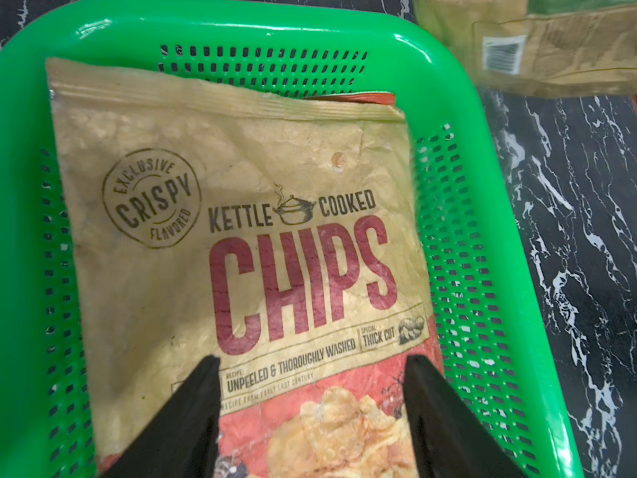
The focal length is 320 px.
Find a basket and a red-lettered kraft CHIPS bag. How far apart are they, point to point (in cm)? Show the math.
Basket: at (171, 34), depth ≈ 16.6 cm
Red-lettered kraft CHIPS bag: at (240, 200), depth ≈ 17.2 cm
Gap across the image ≈ 8.8 cm
Depth gap = 17.2 − 16.6 = 0.6 cm
Distance = √(gap across the image² + depth gap²) = √(8.8² + 0.6²) = 8.8 cm
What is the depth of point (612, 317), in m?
0.350
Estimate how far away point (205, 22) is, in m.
0.167
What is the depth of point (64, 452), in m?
0.127
